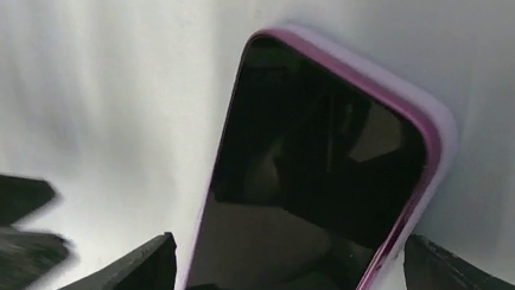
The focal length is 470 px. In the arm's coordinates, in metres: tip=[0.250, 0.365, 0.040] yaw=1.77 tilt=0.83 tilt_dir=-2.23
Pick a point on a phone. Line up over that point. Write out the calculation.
Phone: pixel (306, 239)
Going straight down, the gripper lands at: (302, 239)
Offset right in the picture ≈ 0.002 m
Offset up in the picture ≈ 0.001 m
Picture right, in the arm's axes = (cos(yaw), sin(yaw)) = (cos(1.77), sin(1.77)) = (-0.198, 0.980)
Picture up, in the arm's axes = (-sin(yaw), cos(yaw)) = (-0.980, -0.198)
Move = offset right × picture right + offset up × picture up = 0.002 × (-0.198, 0.980) + 0.001 × (-0.980, -0.198) = (-0.001, 0.002) m
Goal = tip + move = (0.250, 0.365) + (-0.001, 0.002) = (0.249, 0.367) m
Distance to move = √((-0.001)² + 0.002²) = 0.002 m
Lined up already (within 0.02 m)? 0.002 < 0.02, so yes
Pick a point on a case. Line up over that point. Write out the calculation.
Case: pixel (442, 138)
Going straight down, the gripper lands at: (302, 239)
Offset right in the picture ≈ 0.041 m
Offset up in the picture ≈ 0.037 m
Picture right, in the arm's axes = (cos(yaw), sin(yaw)) = (cos(1.77), sin(1.77)) = (-0.198, 0.980)
Picture up, in the arm's axes = (-sin(yaw), cos(yaw)) = (-0.980, -0.198)
Move = offset right × picture right + offset up × picture up = 0.041 × (-0.198, 0.980) + 0.037 × (-0.980, -0.198) = (-0.044, 0.033) m
Goal = tip + move = (0.250, 0.365) + (-0.044, 0.033) = (0.206, 0.398) m
Distance to move = √((-0.044)² + 0.033²) = 0.055 m
Lined up already (within 0.02 m)? 0.055 ≥ 0.02, so no
